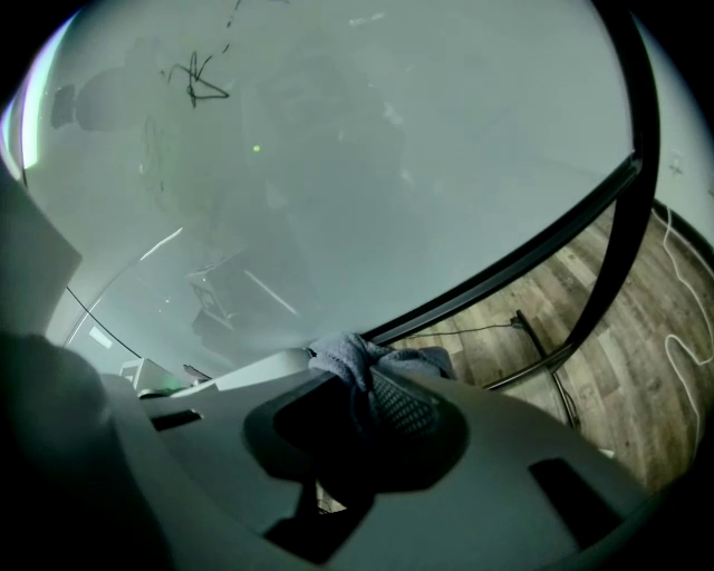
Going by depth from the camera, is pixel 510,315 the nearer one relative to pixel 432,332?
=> Yep.
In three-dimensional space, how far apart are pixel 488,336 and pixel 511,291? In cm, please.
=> Around 22.7 centimetres.
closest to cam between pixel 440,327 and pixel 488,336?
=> Pixel 488,336.
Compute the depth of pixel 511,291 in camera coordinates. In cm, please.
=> Around 58.8 centimetres.
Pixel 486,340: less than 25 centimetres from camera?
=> Nope.
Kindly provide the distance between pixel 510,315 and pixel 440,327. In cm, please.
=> Around 32.3 centimetres.
